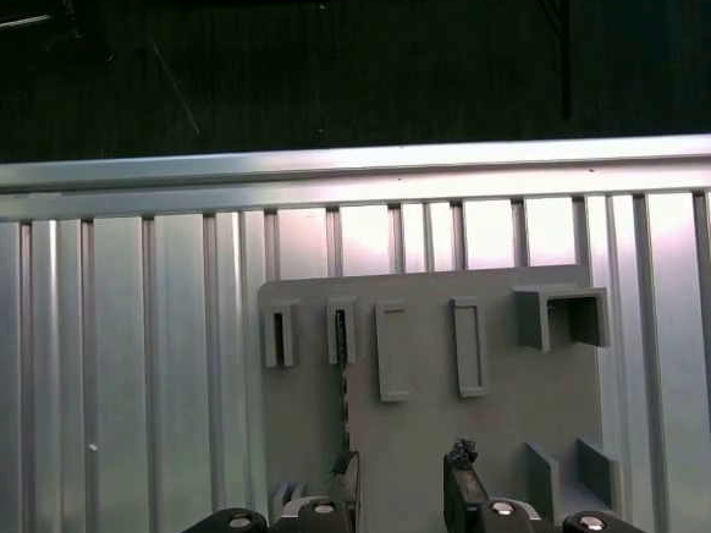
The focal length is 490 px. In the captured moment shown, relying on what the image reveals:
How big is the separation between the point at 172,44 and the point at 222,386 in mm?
1094

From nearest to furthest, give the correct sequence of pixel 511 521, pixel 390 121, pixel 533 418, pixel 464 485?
pixel 511 521
pixel 464 485
pixel 533 418
pixel 390 121

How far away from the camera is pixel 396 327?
0.958ft

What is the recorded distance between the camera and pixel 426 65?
1139mm

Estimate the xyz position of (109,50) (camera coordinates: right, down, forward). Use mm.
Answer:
(-585, -513, 1150)

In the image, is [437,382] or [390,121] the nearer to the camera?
[437,382]

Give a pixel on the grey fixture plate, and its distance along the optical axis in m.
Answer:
[492, 428], 0.297 m

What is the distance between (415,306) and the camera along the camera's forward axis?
30.0 centimetres

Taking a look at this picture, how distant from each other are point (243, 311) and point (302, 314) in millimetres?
39

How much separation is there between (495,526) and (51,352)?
302 millimetres

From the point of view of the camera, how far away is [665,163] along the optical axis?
1.014 ft

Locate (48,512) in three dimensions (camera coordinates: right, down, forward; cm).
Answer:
(-19.2, 15.4, 30.5)

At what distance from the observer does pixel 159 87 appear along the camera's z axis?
114.5cm

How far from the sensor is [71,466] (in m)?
0.306

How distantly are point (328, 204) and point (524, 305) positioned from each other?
0.136m

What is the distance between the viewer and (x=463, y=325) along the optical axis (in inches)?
11.48

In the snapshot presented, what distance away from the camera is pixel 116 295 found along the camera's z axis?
0.310 meters
